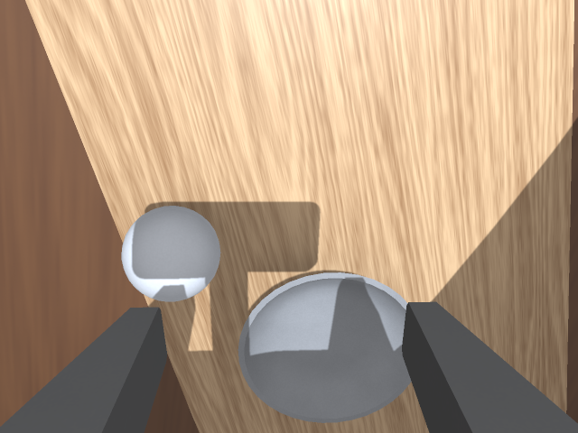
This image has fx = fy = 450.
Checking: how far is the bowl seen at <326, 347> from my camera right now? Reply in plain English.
The camera is separated from the bowl seen at <326, 347> by 24.5 cm.
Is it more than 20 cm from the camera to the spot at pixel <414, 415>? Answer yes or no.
yes
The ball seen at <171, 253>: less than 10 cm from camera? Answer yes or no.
no
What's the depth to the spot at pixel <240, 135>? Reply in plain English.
The spot at pixel <240, 135> is at a depth of 20.4 cm.
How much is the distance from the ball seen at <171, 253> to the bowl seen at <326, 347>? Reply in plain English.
Measured point to point, the ball seen at <171, 253> and the bowl seen at <326, 347> are 10.9 cm apart.
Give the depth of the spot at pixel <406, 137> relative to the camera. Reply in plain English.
The camera is separated from the spot at pixel <406, 137> by 20.6 cm.
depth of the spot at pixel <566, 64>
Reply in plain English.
Measured from the camera, the spot at pixel <566, 64> is 19.5 cm away.
